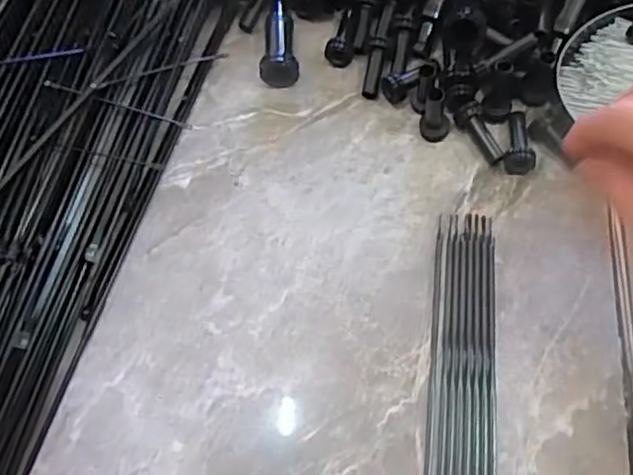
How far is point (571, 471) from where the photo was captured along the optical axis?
10.94 inches

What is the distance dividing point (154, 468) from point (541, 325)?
0.723ft

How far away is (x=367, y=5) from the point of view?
0.38 m

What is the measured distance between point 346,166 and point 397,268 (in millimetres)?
72

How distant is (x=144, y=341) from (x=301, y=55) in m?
0.20

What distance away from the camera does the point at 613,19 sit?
0.34 metres

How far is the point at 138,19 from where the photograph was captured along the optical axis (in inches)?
14.64

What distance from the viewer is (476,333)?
30.7cm

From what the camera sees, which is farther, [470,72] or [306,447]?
[470,72]

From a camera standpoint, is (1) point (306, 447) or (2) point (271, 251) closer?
(1) point (306, 447)

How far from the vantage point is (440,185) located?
34.0 cm

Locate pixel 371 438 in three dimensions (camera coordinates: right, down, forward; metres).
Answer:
(0.030, 0.106, 0.299)

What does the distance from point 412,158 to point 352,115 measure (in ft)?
0.16

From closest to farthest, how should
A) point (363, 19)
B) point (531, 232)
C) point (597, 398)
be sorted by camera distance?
1. point (597, 398)
2. point (531, 232)
3. point (363, 19)

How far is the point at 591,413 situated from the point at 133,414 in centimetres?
24.3

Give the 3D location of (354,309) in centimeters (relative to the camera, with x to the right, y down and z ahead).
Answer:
(2.3, 4.1, 32.3)

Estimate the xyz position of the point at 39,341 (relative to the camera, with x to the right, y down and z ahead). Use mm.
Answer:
(-148, 57, 327)

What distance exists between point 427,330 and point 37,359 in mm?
212

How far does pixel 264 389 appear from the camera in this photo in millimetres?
315

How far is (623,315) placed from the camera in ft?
0.99

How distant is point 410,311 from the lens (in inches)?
12.53

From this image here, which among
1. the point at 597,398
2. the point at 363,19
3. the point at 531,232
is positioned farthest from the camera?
the point at 363,19

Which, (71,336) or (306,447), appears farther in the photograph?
(71,336)
